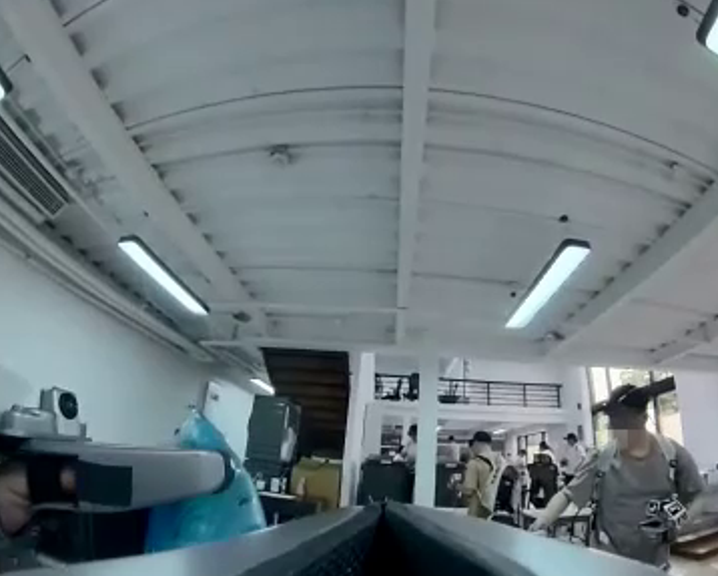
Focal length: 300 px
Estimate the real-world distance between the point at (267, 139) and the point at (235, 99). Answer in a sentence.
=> The actual distance between the point at (267, 139) and the point at (235, 99) is close to 0.9ft.
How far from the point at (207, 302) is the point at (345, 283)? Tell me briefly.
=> Straight-line distance, the point at (345, 283) to the point at (207, 302): 5.2ft.
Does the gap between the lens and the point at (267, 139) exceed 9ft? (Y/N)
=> N
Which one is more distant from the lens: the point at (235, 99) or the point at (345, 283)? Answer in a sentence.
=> Out of the point at (235, 99) and the point at (345, 283), the one further from the camera is the point at (345, 283).
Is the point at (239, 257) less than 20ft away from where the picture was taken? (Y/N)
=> Y
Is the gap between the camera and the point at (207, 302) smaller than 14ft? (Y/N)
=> Y
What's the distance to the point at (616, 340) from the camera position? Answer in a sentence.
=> Relative to the camera, the point at (616, 340) sits at a depth of 9.9ft.
